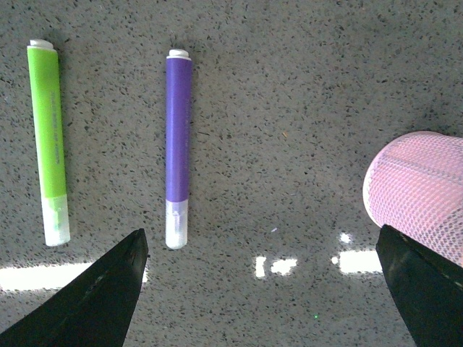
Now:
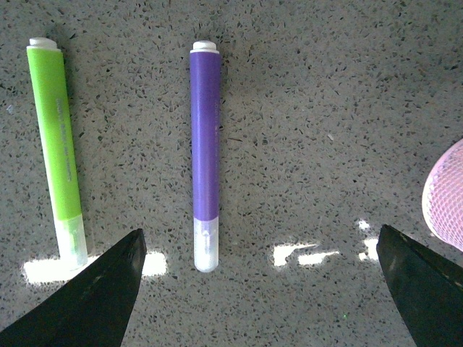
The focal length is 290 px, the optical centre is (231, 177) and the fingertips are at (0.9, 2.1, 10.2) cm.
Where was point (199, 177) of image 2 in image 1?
[171, 163]
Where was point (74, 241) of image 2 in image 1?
[58, 218]
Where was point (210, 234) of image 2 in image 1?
[179, 215]
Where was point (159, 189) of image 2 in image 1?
[137, 174]
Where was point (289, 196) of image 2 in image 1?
[250, 184]
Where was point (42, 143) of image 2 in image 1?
[35, 130]
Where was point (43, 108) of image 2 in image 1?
[38, 99]
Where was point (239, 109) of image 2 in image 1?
[207, 108]
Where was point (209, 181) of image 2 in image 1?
[180, 167]
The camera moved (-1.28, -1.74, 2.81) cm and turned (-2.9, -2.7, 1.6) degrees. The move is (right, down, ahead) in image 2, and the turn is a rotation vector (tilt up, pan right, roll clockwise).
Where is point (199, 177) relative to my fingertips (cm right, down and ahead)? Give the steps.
Same point in image 1: (171, 163)
Lens distortion: small
Without the rotation = (171, 163) rotated by (2.9, 2.7, -1.6) degrees = (184, 150)
Shift in y = 150 − 177 = -27 px
Pixels from centre = 150 − 177 = -27 px
Depth = (focal length × move down − pixels from centre × move ahead) ÷ shift = (290 × (-1.74) − (-27) × 2.81) ÷ (-27) = (-504.6 − (-75.87)) ÷ (-27) = -428.73 ÷ (-27) = 15.9 cm
Right of the camera = (x − centre x) × depth ÷ focal length = (199 − 231) × 15.9 ÷ 290 = -1.8 cm
Down from the camera = (y − centre y) × depth ÷ focal length = (177 − 177) × 15.9 ÷ 290 = 0.0 cm
Offset = (right, down, depth) − fingertips = (-1.8, 0.0, 15.9) − (0.9, 2.1, 10.2) = (-2.7, -2.1, 5.7) cm
Between the fingers? no
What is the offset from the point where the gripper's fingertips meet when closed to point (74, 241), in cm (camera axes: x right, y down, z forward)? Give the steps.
Same point in image 1: (58, 218)
Lens distortion: small
Without the rotation = (58, 218) rotated by (2.9, 2.7, -1.6) degrees = (78, 207)
Shift in y = 207 − 241 = -34 px
Pixels from centre = 207 − 177 = 30 px
Depth = (focal length × move down − pixels from centre × move ahead) ÷ shift = (290 × (-1.74) − 30 × 2.81) ÷ (-34) = (-504.6 − 84.3) ÷ (-34) = -588.9 ÷ (-34) = 17.3 cm
Right of the camera = (x − centre x) × depth ÷ focal length = (74 − 231) × 17.3 ÷ 290 = -9.4 cm
Down from the camera = (y − centre y) × depth ÷ focal length = (241 − 177) × 17.3 ÷ 290 = 3.8 cm
Offset = (right, down, depth) − fingertips = (-9.4, 3.8, 17.3) − (0.9, 2.1, 10.2) = (-10.3, 1.7, 7.1) cm
Between the fingers? no
